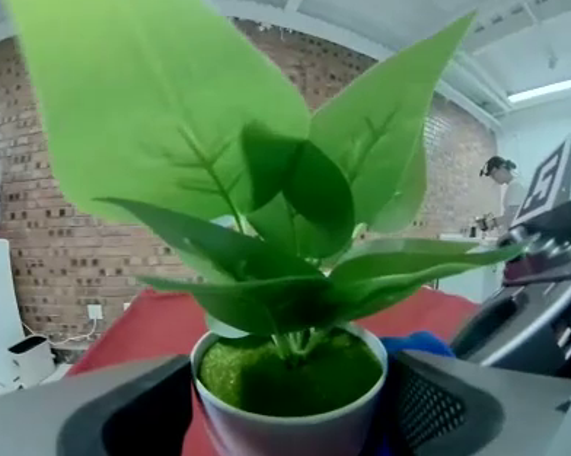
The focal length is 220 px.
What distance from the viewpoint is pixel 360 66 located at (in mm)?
1933

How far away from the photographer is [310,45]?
175.9cm

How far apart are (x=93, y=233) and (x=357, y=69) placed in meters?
2.64

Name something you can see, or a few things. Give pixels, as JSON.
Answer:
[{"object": "small white flower pot", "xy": [289, 437]}]

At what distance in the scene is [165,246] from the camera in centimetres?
139.2

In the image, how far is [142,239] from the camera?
1.34 metres

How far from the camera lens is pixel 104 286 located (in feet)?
4.08

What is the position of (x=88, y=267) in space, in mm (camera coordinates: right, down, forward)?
(-1337, 237, 1212)

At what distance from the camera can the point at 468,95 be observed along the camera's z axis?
9.121 ft

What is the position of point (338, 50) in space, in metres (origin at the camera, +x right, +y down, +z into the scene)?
(0.498, -1.757, 1.854)

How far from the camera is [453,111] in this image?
98.66 inches

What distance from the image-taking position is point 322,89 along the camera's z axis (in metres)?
1.78
